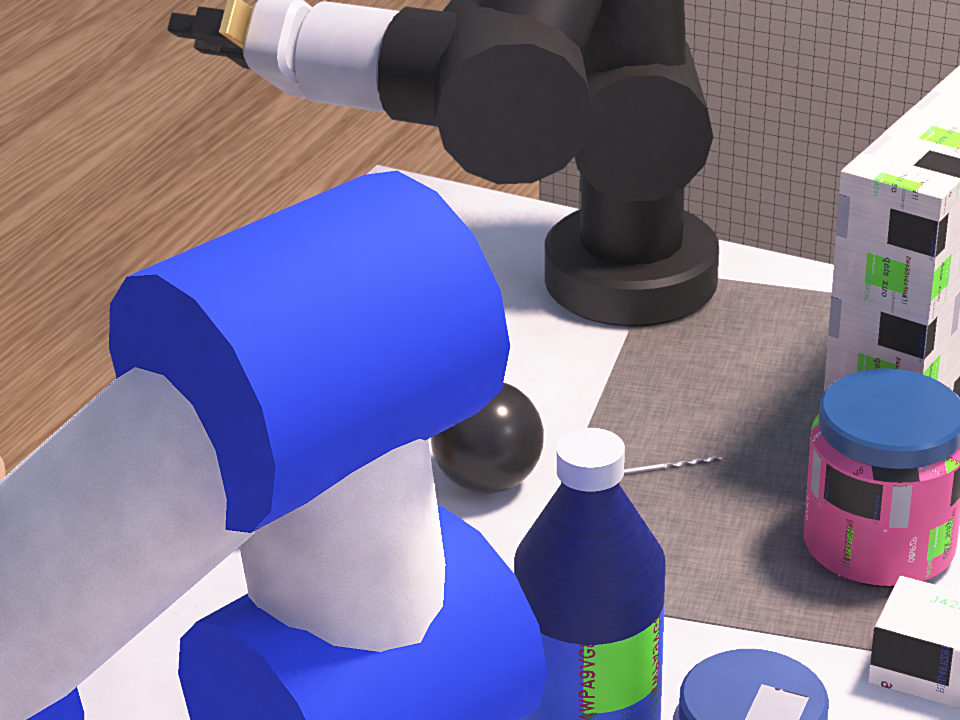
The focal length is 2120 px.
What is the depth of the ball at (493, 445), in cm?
122.2
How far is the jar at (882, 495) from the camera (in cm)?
116.3
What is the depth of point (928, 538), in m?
1.149
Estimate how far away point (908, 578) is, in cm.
111.8
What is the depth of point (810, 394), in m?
1.331
